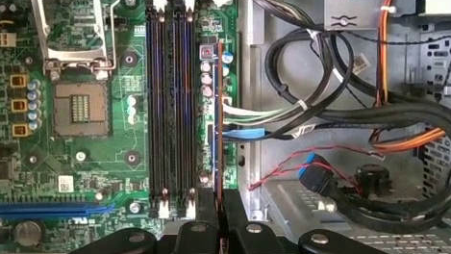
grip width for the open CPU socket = 4.0 centimetres.
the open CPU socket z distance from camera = 28.6 centimetres.
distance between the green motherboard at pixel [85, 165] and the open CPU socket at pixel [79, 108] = 4.5 centimetres.
